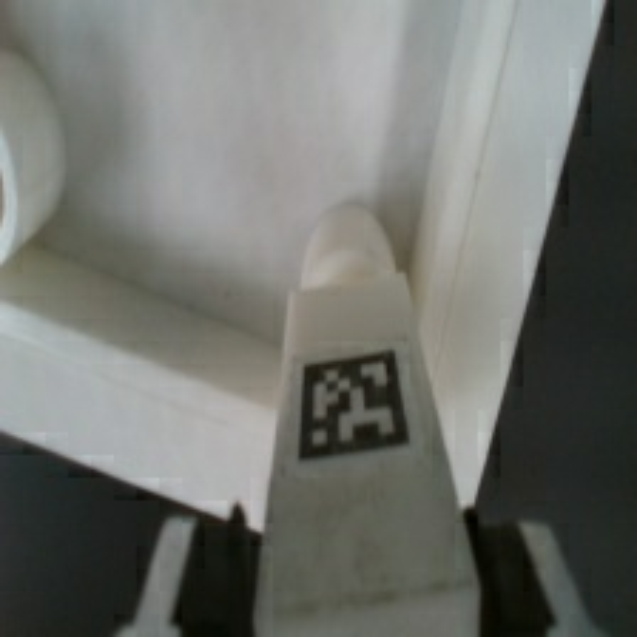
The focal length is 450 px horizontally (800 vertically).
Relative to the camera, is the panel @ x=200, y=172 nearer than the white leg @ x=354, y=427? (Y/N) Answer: N
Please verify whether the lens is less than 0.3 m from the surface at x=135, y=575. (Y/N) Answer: Y
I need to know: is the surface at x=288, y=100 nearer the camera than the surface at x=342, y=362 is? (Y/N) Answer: N
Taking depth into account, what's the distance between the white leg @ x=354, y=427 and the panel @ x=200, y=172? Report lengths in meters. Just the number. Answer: 0.095
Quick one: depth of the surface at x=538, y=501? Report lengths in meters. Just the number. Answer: 0.178
